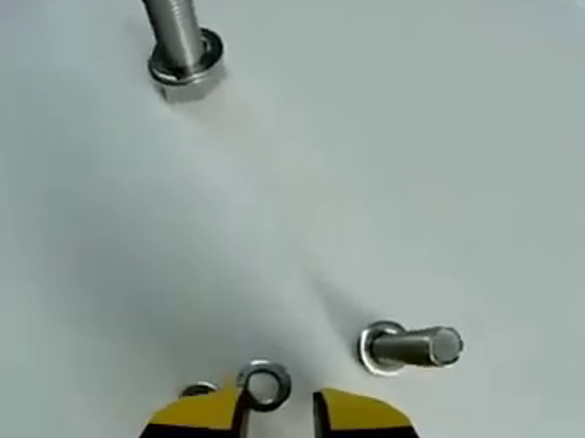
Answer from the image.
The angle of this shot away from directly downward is 20°.
